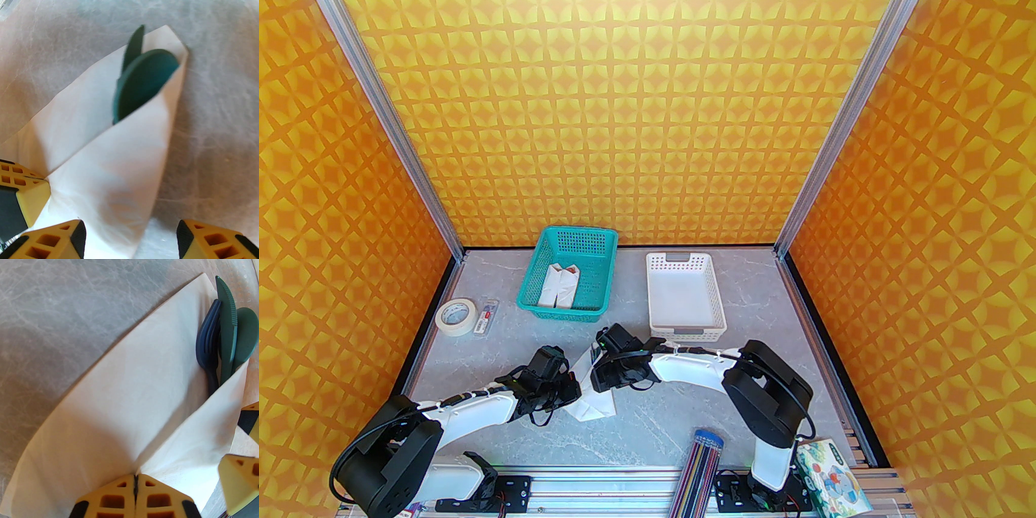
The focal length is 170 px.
- camera range to the spoon bowl at (146, 81): 3.5 inches.
- the spoon bowl at (146, 81) left-right offset: Right 0.3 inches.
- gripper-frame up/down to the spoon bowl at (146, 81): Up 2.8 inches.
